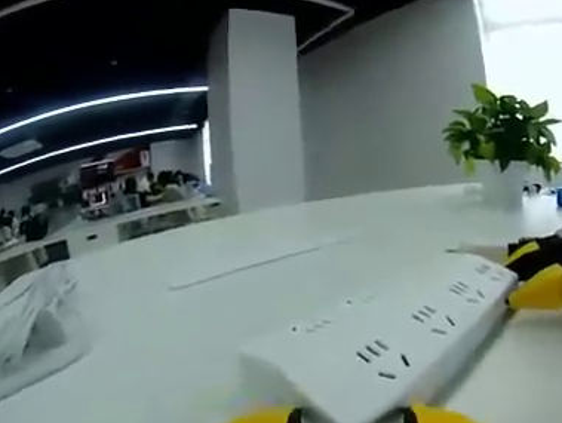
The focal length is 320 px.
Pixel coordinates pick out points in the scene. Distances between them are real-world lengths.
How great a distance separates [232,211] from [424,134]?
1838 millimetres

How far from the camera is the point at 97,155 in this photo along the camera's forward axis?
4676 millimetres

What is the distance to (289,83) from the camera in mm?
2907

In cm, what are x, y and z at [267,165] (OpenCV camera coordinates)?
(-12.8, -41.7, 283.8)

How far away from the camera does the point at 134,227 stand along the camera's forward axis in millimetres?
2405

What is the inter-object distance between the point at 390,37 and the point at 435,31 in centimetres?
52.2

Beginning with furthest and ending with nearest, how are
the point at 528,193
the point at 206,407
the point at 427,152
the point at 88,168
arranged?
the point at 88,168, the point at 427,152, the point at 528,193, the point at 206,407

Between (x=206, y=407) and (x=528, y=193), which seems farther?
(x=528, y=193)

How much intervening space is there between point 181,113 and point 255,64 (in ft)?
10.112

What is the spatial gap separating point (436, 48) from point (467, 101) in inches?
23.52

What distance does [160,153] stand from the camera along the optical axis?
5.259m

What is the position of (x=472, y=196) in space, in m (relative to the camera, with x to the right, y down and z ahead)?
(0.608, -0.067, 0.877)

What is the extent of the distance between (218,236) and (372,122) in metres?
2.757

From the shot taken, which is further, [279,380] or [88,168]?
[88,168]

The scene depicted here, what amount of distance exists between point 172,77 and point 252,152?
245.1 cm

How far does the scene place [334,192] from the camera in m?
3.666

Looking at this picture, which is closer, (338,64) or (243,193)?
(243,193)

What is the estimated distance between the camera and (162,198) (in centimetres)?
297.1

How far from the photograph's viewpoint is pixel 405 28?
8.153 feet

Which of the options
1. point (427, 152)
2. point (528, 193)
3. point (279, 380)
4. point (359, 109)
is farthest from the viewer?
point (359, 109)

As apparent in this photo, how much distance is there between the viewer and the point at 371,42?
2.876m

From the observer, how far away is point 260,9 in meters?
2.705

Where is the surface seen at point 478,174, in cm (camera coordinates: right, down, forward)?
(59.1, -13.5, 82.0)
